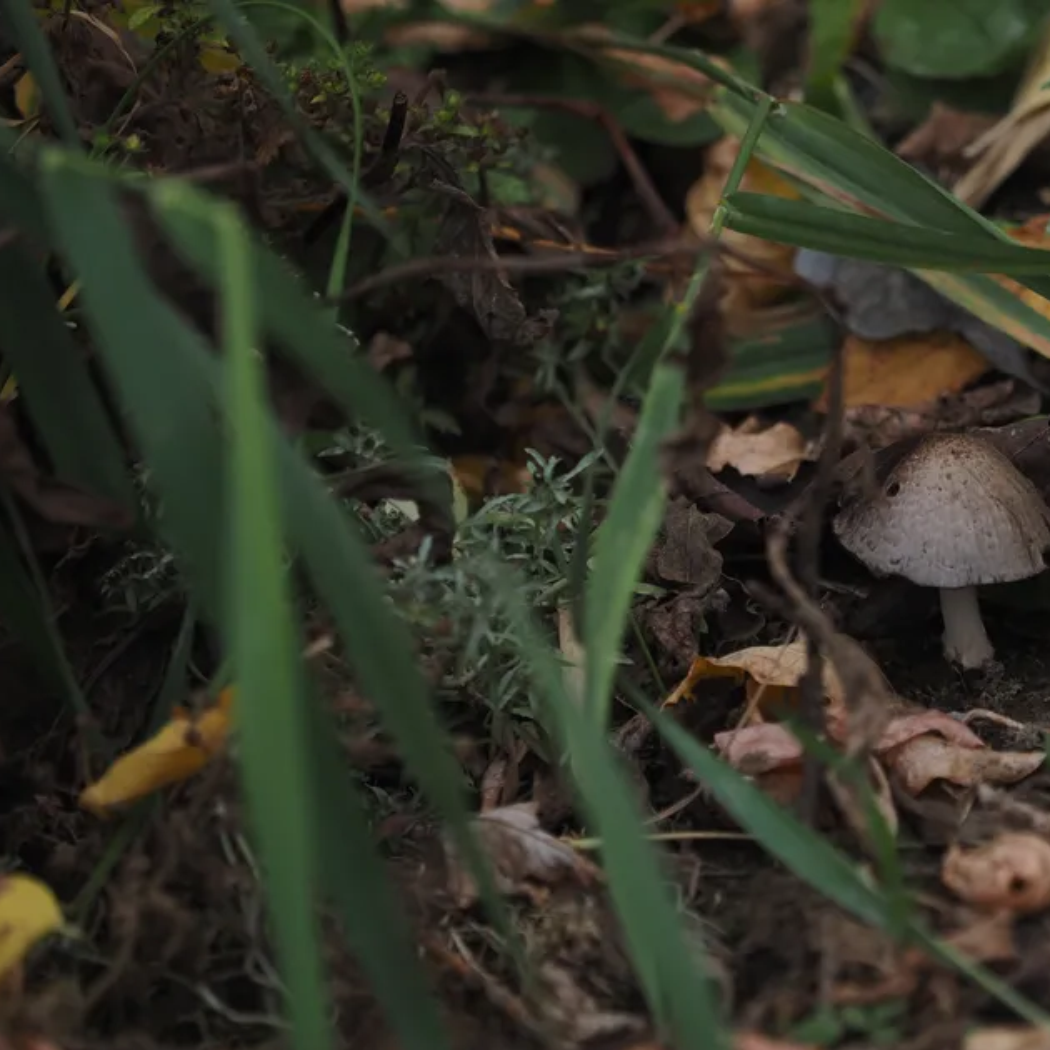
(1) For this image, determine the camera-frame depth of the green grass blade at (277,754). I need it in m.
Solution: 0.422 meters
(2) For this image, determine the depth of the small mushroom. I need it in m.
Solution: 0.584 meters
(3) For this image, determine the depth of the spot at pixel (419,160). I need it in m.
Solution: 0.648 meters
